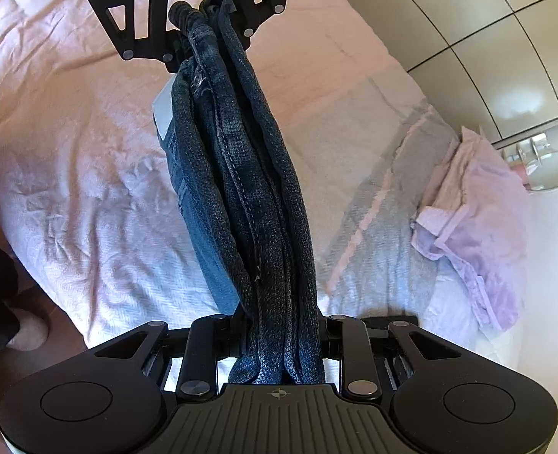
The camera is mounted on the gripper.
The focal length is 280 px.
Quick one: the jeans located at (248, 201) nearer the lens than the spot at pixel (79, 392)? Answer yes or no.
No.
